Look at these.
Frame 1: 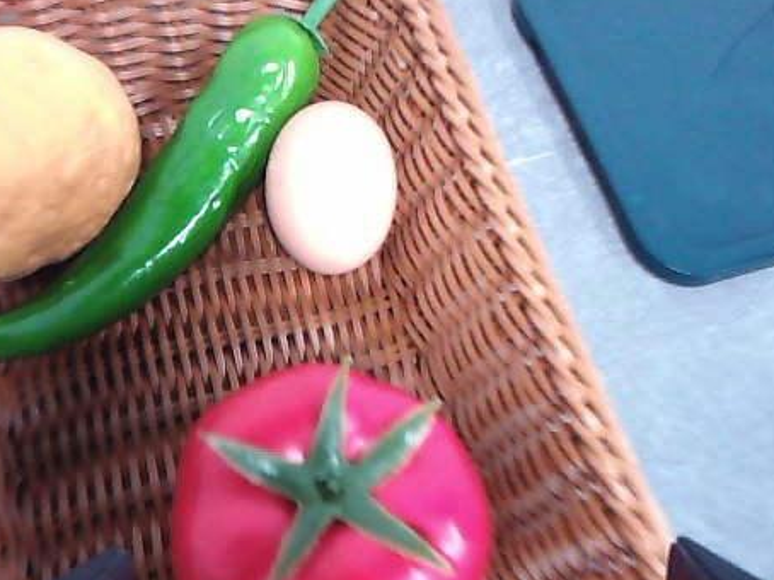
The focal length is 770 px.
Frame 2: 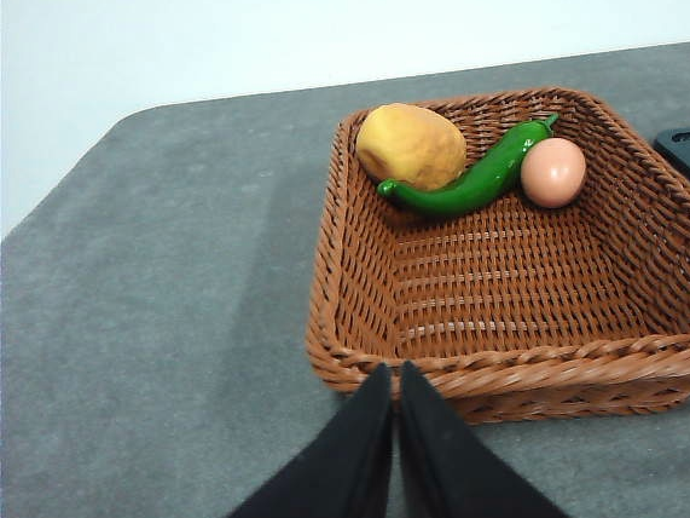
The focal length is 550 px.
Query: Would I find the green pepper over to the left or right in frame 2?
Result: right
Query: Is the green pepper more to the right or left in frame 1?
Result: left
